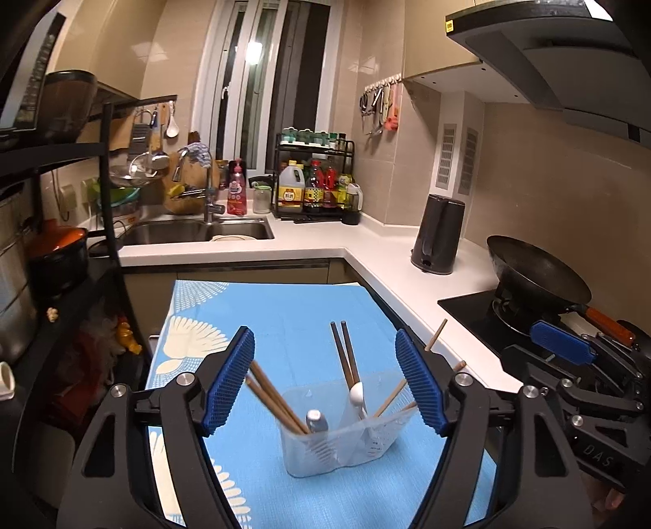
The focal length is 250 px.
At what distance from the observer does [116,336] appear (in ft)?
2.158

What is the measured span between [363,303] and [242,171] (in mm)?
929

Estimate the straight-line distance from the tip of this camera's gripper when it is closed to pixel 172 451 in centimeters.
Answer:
9.8

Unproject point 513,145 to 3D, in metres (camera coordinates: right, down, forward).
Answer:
(0.744, -0.477, 0.702)

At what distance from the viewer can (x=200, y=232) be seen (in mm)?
1025

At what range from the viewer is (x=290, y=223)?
1.125m

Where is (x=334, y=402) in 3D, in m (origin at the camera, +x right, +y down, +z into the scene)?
(0.009, 0.147, 0.239)

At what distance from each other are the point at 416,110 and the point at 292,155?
0.638m

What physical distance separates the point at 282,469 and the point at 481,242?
3.590 feet

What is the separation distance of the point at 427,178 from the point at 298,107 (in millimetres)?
819

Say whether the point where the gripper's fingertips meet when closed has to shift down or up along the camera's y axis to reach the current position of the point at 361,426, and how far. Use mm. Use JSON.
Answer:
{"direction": "down", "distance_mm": 112}

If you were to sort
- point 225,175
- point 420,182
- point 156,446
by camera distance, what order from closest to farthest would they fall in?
point 156,446
point 420,182
point 225,175

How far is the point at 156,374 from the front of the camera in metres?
0.338

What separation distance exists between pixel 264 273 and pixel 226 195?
0.598 metres

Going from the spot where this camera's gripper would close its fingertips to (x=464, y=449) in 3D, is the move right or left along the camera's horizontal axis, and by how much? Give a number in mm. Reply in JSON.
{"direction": "right", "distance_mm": 37}

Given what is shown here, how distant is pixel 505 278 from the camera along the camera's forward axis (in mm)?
482

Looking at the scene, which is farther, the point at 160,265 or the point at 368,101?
the point at 368,101

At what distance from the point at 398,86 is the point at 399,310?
88.9 cm

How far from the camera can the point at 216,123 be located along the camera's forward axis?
1.139 m

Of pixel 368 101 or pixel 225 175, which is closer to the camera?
pixel 368 101

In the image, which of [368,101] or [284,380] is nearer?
[284,380]

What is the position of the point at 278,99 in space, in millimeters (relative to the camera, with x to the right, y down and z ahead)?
(-266, -926, 1165)

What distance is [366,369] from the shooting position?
0.439 metres

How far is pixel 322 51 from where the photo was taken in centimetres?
107.3

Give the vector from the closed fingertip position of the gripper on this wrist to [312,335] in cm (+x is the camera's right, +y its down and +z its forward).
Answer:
(-2.8, 11.4, 38.4)

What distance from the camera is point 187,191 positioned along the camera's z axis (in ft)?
3.135

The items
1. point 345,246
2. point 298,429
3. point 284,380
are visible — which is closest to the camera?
point 298,429
